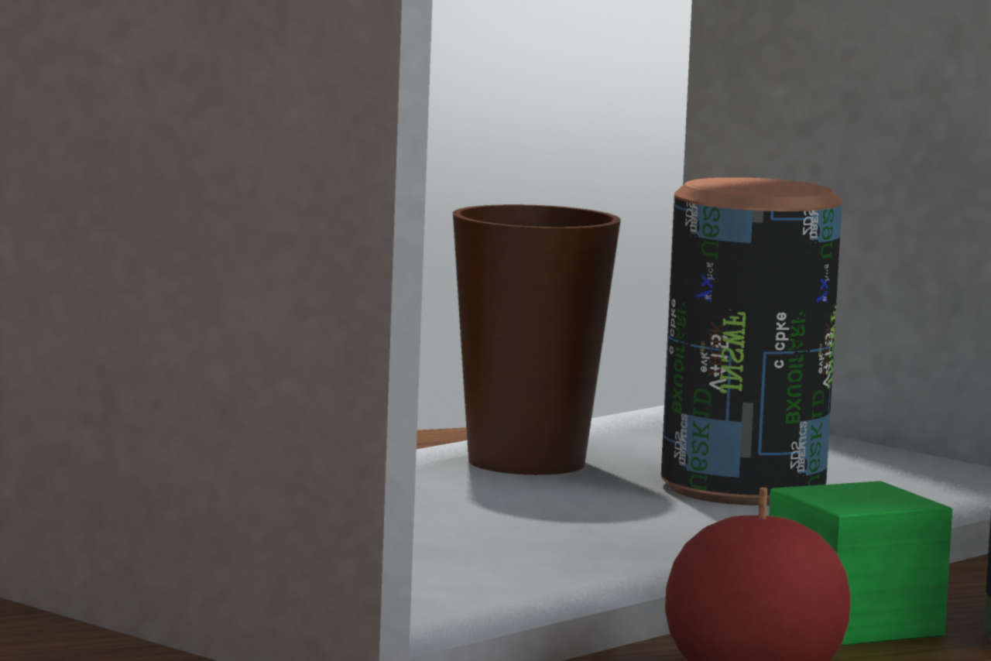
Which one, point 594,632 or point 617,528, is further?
point 617,528

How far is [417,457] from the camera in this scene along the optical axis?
1.465 m

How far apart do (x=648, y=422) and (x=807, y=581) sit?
40.6 cm

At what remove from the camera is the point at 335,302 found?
113.7 cm

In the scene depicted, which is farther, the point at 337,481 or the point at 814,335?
the point at 814,335

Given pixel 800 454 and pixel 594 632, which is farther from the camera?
pixel 800 454

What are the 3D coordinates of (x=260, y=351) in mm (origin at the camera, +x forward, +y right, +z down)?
(1163, -76, 7)

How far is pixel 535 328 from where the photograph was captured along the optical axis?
1.424 m

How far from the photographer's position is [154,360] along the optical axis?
3.931ft

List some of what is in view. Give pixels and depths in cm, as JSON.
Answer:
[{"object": "cup", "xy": [532, 330], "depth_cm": 142.4}]

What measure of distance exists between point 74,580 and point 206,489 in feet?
0.256

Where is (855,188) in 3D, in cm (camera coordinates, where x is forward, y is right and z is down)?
(152.5, 15.4, -6.1)

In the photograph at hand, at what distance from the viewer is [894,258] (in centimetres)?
151.5

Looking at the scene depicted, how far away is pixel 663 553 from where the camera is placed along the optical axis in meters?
1.312

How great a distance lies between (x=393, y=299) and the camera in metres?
1.121

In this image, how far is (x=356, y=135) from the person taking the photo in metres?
1.124

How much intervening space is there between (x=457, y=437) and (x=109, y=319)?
1.278ft
